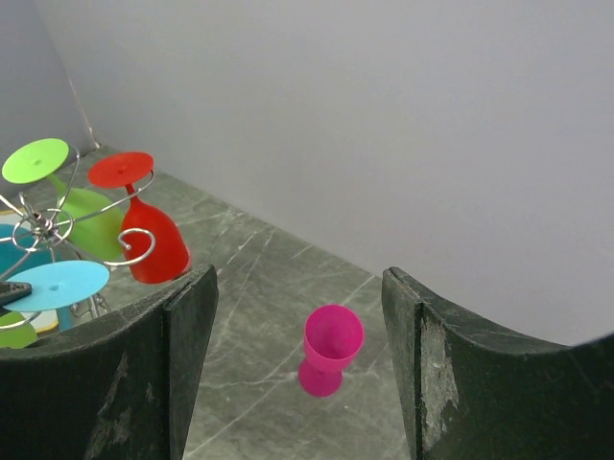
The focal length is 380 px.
### Depth check: is pixel <121, 20> in front of pixel <273, 429> from the camera's point of view? (Y/N)
N

### If you measured straight from pixel <489, 424> to pixel <284, 49> with a ruler, what would you get (cm)?
59.2 centimeters

### Along the viewing direction, how far away is pixel <336, 315> (cm)?
55.6 centimeters

### From this vantage point, how far off is pixel <284, 49> (cm)?
56.8 centimeters

### what depth is pixel <489, 424> at
Give it in cm.
6.6 centimeters

### What distance separates pixel <196, 138> from the camera (cm)?
79.9 centimeters

